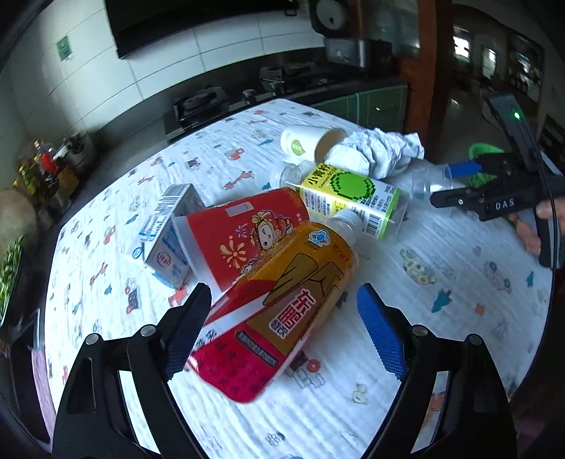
<question>Quick one: depth of the surface at (x=331, y=399) (inches)?</question>
<answer>Roughly 5.2 inches from the viewpoint.</answer>
<question>I'd like the distance from the camera to the surface at (x=439, y=177). Measure in inches.</question>
<answer>Roughly 7.8 inches.</answer>
<question>is the surface at (x=326, y=350) closer than 20 inches to the camera
True or false?</question>
<answer>True.</answer>
<question>What's the camera depth reading for the surface at (x=394, y=65) (inches)?</question>
<answer>Approximately 31.7 inches.</answer>
